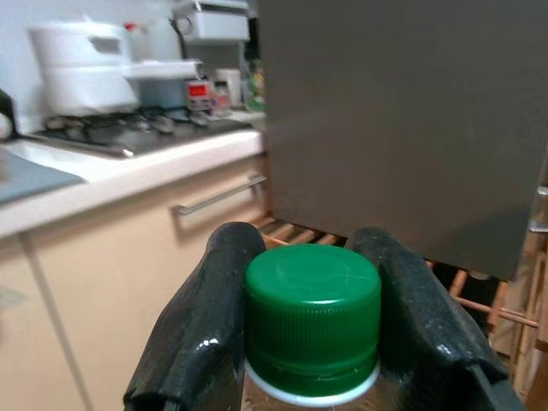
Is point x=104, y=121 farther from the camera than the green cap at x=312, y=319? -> Yes
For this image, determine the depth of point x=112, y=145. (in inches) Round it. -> 24 inches
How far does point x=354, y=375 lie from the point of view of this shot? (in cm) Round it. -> 6 centimeters
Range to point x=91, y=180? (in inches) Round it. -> 18 inches
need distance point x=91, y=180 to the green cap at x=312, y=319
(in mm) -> 481 millimeters
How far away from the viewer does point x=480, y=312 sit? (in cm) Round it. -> 44 centimeters
